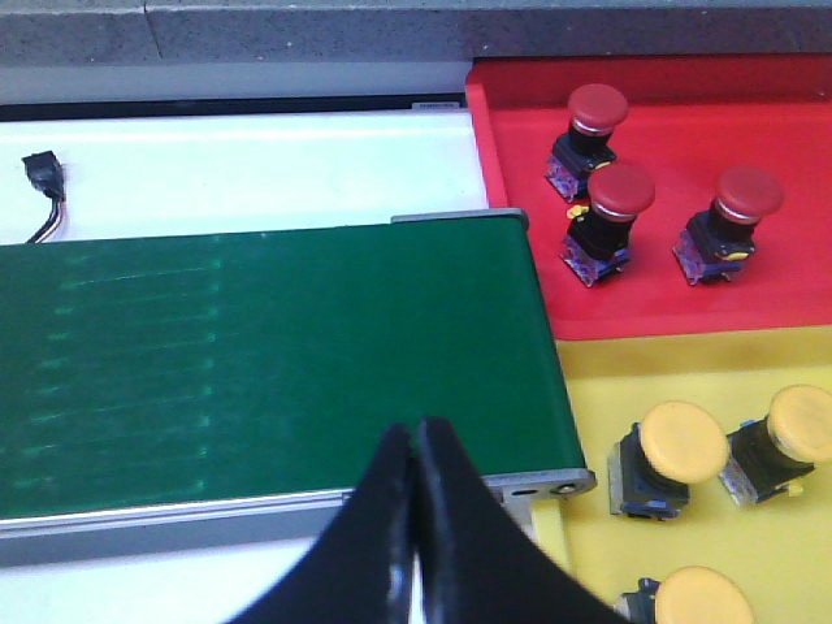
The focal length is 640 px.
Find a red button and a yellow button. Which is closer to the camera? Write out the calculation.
Red button: at (596, 104), depth ≈ 40.9 cm
Yellow button: at (683, 441), depth ≈ 28.4 cm
Comparison: 28.4 < 40.9
Closer to the camera: yellow button
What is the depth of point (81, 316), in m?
0.321
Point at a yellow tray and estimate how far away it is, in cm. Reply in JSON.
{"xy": [772, 546], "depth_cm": 33.2}
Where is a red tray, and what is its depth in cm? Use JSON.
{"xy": [706, 113], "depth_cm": 52.1}
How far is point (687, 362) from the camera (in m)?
0.381
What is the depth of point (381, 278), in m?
0.340
